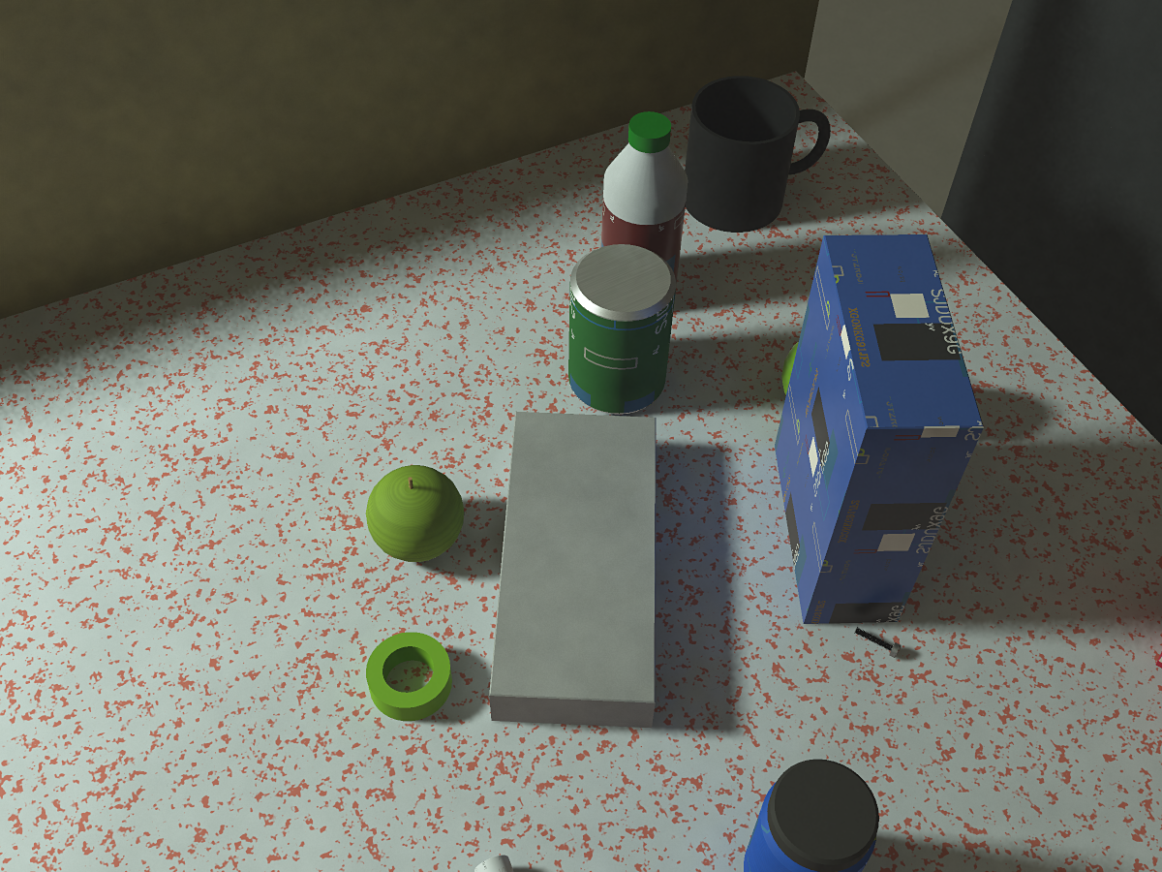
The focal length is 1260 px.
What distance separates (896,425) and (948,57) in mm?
2353

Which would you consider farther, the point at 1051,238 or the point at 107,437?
the point at 1051,238

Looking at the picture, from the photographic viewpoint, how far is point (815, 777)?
26.05 inches

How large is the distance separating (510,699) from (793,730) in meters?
0.179

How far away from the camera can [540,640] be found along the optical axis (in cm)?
78.1

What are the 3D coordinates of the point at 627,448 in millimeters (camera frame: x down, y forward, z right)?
(8, 874, 33)

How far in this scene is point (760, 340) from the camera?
0.988 meters

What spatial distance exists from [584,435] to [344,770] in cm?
27.6

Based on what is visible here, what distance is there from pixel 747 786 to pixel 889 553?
16.6 cm

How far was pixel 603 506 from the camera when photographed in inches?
33.22

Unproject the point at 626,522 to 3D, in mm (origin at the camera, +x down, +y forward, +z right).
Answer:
(58, 836, 30)

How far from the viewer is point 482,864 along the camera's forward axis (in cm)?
71.2

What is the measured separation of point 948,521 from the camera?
88.6cm

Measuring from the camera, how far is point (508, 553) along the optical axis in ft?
2.688

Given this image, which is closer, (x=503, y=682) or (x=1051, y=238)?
(x=503, y=682)

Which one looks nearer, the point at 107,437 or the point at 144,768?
the point at 144,768

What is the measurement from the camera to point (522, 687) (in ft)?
2.498
